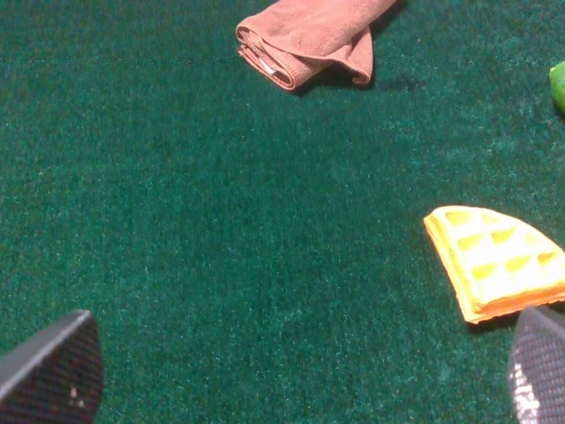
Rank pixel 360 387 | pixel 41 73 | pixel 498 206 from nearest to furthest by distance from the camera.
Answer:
pixel 360 387, pixel 498 206, pixel 41 73

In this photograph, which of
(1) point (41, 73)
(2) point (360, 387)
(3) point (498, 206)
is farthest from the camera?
(1) point (41, 73)

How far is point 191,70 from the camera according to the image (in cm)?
50.9

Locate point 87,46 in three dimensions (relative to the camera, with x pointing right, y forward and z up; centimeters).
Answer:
(-19.5, 52.7, 16.5)

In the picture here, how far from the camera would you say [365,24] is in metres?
0.515

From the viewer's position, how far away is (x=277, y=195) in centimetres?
43.2

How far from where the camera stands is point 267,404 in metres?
0.344

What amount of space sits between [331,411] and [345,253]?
0.114 metres

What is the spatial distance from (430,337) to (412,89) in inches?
9.33

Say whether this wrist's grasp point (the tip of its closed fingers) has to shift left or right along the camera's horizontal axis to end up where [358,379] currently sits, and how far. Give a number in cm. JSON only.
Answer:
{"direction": "right", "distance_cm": 4.3}

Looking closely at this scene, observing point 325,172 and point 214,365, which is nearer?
point 214,365

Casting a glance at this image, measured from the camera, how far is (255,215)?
0.422m

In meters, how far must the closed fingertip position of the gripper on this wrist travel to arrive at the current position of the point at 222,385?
0.245

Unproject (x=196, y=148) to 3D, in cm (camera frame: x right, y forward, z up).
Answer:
(-7.8, 45.8, 5.7)

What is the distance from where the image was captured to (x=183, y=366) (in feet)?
1.173

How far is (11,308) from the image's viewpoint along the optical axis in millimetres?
380

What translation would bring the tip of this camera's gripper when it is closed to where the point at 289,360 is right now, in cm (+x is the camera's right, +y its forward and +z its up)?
(-0.2, 23.5, -6.7)

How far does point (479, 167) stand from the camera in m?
0.446

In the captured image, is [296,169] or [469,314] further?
[296,169]

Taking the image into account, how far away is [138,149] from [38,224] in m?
0.099

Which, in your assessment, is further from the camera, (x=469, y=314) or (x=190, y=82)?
(x=190, y=82)

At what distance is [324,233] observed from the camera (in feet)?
1.352

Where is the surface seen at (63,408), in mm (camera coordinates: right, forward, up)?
(-36, 88, -31)

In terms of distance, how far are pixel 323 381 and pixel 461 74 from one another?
12.45 inches

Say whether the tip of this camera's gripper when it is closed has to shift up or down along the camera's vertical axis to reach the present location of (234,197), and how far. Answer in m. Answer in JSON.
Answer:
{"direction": "up", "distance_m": 0.045}

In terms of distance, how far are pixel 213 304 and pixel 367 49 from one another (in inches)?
11.28

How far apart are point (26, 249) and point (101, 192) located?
7.0cm
